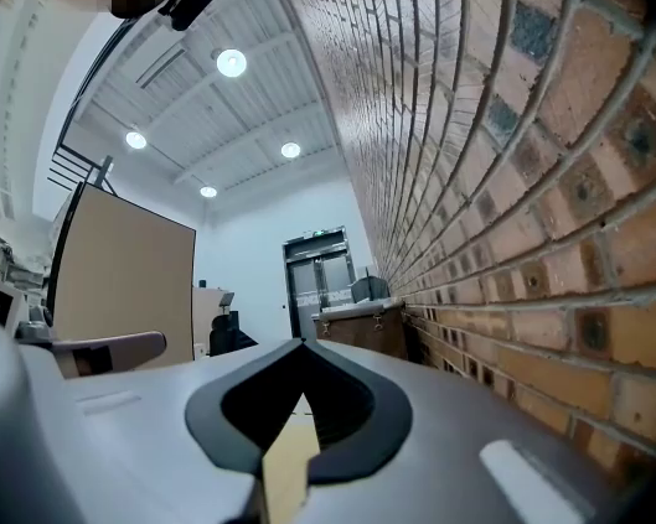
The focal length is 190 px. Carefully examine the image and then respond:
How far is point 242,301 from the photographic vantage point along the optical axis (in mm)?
5203

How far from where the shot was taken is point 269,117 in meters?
3.828

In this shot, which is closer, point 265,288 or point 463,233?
point 463,233

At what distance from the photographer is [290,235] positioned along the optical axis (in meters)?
5.257

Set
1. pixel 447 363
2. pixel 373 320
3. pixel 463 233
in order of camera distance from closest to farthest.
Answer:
1. pixel 463 233
2. pixel 447 363
3. pixel 373 320

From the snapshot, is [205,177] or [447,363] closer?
[447,363]

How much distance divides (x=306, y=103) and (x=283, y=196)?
2.783 metres

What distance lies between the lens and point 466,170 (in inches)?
10.07

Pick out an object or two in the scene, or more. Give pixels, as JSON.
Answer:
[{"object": "tabletop", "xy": [288, 481]}]

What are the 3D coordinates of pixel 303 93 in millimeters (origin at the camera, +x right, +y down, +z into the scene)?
(-507, -4021, 3438)

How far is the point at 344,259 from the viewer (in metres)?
4.928

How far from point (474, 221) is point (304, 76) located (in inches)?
194.58

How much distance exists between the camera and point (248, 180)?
19.412 ft

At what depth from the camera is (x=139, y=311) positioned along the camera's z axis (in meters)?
0.770

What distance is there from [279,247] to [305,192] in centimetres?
184.8

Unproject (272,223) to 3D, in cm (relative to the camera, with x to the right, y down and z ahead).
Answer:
(-170.0, -117.1, 544.3)

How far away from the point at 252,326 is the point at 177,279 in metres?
4.430

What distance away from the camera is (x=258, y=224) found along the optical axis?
217.77 inches
